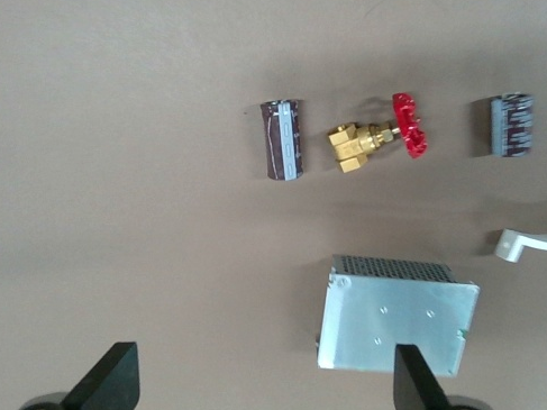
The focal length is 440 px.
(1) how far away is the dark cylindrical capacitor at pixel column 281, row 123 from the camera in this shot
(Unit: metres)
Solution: 0.338 m
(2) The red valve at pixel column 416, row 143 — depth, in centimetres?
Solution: 33.9 cm
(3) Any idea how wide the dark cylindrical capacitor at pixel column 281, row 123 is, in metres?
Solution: 0.027 m
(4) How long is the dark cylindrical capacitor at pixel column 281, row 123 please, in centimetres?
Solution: 6.3 cm
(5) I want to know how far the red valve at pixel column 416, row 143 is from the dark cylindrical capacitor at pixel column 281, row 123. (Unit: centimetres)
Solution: 10.6 cm
